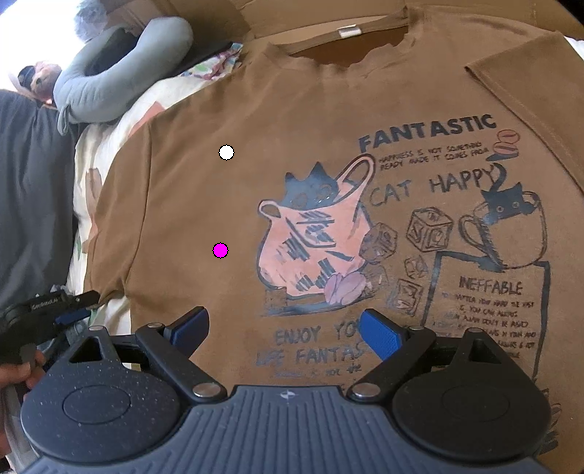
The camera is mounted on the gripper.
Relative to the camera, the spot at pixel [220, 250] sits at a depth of 22 cm.
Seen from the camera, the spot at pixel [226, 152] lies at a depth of 26 cm.
